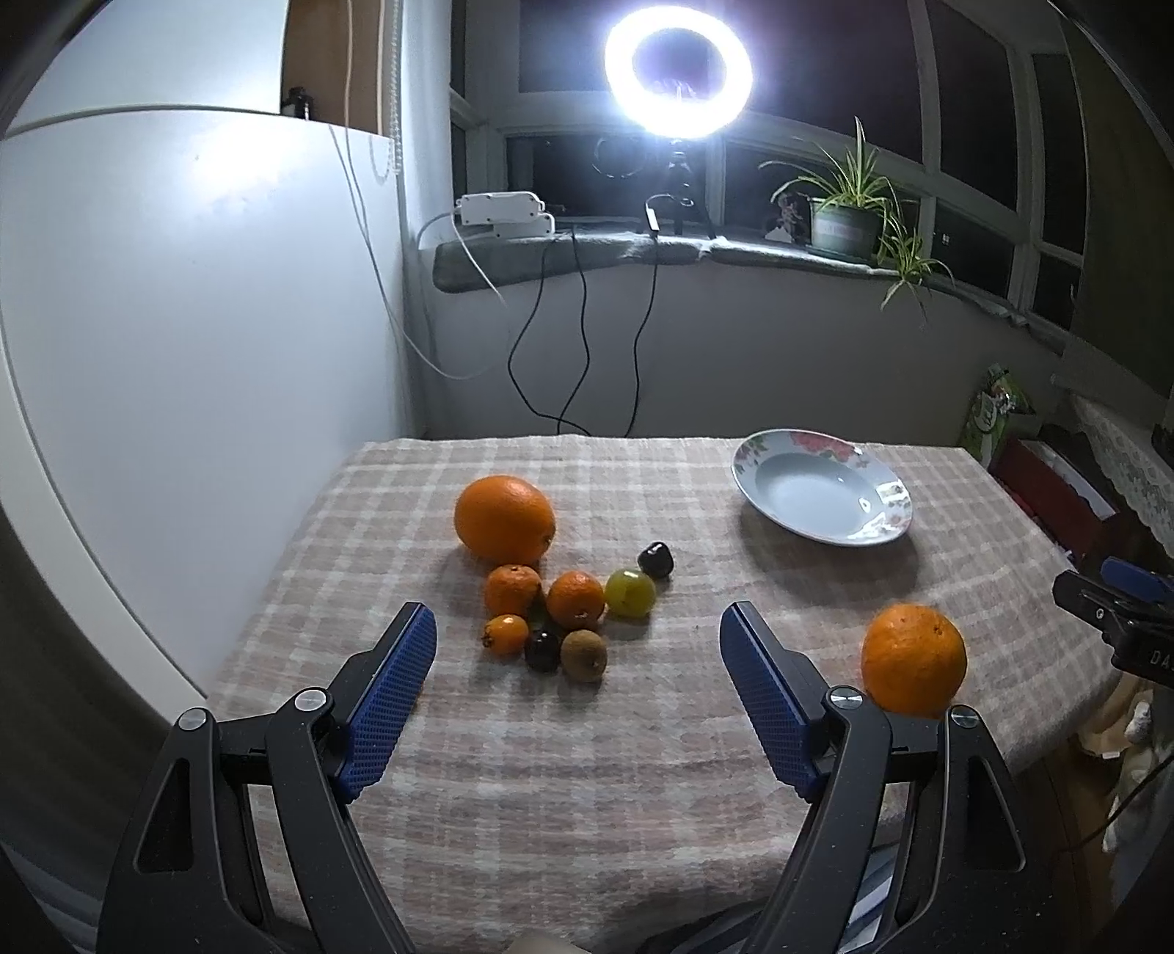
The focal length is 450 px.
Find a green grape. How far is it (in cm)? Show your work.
Position in the image: (629, 591)
Endpoints: (604, 593), (656, 593)
Size in the image = 656 - 604 = 52 px
Real size ≈ 3.4 cm
Distance from the camera = focal length × real size / size in the image = 450 × 3.4 / 52 = 29.4 cm
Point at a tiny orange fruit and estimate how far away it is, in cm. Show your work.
Position in the image: (577, 604)
Endpoints: (551, 585), (600, 616)
Size in the image = √((600 - 551)² + (616 - 585)²) = 58 px
Real size ≈ 3.7 cm
Distance from the camera = focal length × real size / size in the image = 450 × 3.7 / 58 = 28.7 cm
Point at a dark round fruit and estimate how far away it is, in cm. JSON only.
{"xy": [654, 561], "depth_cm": 31.5}
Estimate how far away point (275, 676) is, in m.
0.24
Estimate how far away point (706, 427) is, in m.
0.79
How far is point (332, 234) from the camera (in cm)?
40.4
